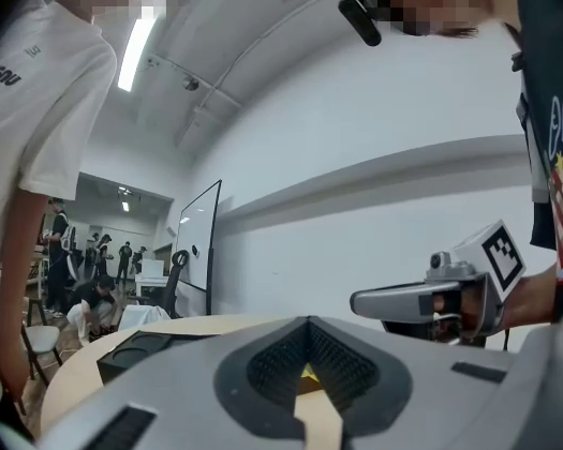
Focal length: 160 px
Q1. From where the camera is, is the spot at pixel (x=173, y=229) the more distant one compared to the spot at pixel (x=253, y=185)? Return a boolean.
A1. True

Q2. the depth at the spot at pixel (x=278, y=256), in feet? Leave out the unit.
A2. 3.6

Q3. What's the range from the camera to the spot at pixel (x=264, y=207), in feet? Leave out the unit.
A3. 4.2

Q4. Which one's further back, the spot at pixel (x=360, y=108) or the spot at pixel (x=247, y=166)?
A4. spot at pixel (x=247, y=166)

Q5. How far off is the spot at pixel (x=250, y=276) from whoever took this picture, in feet? Leave out the unit.
A5. 4.2

Q6. What is the direct line distance between the spot at pixel (x=264, y=207) and the spot at pixel (x=250, y=276), in feet? Leave out the unit.
A6. 1.9

